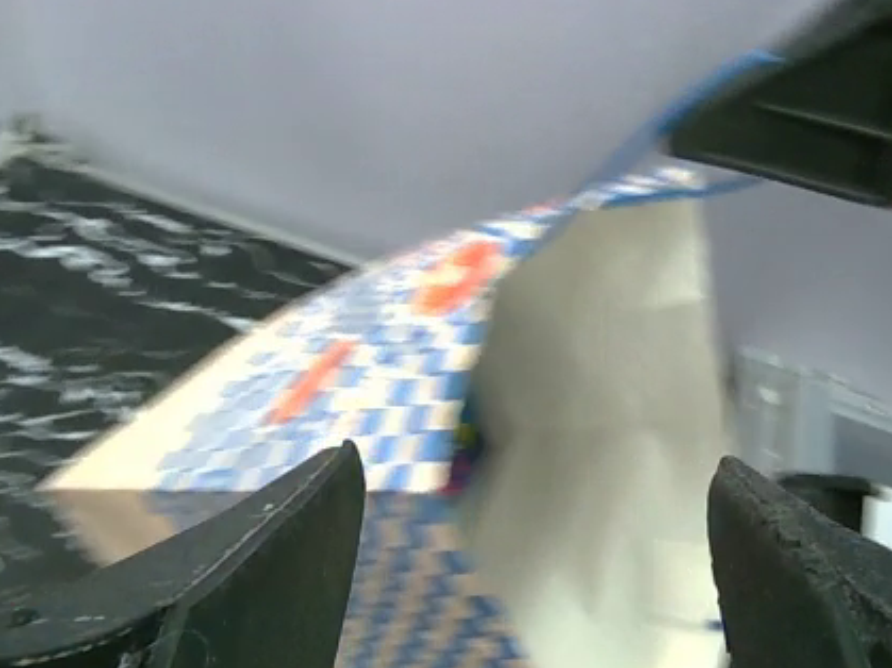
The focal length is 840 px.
Quick check: fingertips to the paper bag located at 458,645, along the approach axis, how far, in metres?
0.042 meters

Q: lateral offset of the paper bag located at 458,645 from the end effector's fingertips. I need it in metres.
left 0.030 meters

